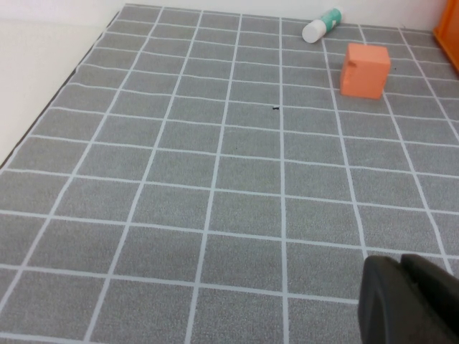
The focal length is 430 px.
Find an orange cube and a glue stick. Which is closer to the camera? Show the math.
Orange cube: pixel (367, 62), depth ≈ 39.3 cm
Glue stick: pixel (319, 26), depth ≈ 50.0 cm
Depths: 39.3 < 50.0
Answer: orange cube
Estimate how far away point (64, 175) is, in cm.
31.2
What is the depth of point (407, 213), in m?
0.297
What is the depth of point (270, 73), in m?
0.448
